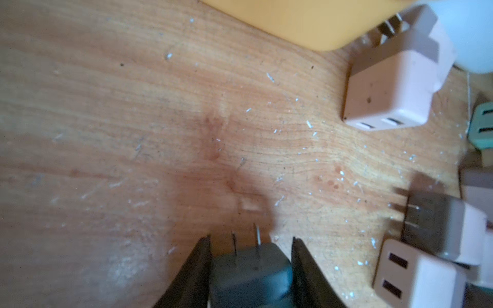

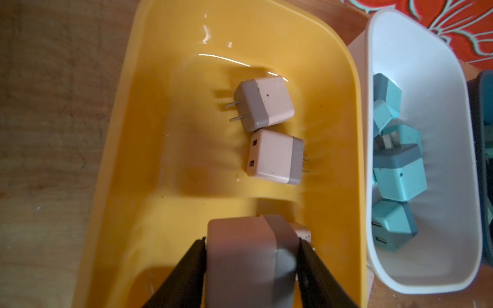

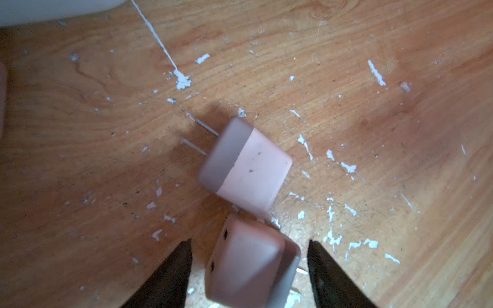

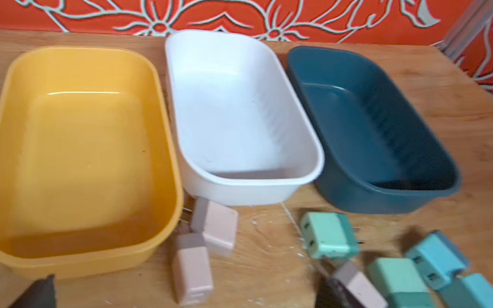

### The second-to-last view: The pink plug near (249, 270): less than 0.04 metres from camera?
no

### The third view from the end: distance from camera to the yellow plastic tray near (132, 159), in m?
0.102 metres

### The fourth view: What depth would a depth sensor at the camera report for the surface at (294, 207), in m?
0.406 metres

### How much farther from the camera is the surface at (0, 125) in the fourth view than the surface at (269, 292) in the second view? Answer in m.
0.181 metres

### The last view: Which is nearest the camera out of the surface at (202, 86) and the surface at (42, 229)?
the surface at (42, 229)

